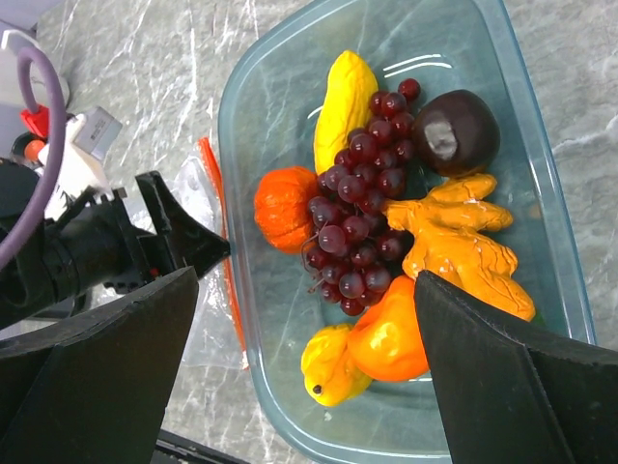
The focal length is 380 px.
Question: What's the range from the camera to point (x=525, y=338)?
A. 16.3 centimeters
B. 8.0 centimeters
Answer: B

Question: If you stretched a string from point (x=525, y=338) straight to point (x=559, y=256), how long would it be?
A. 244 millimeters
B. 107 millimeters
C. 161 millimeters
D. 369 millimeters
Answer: A

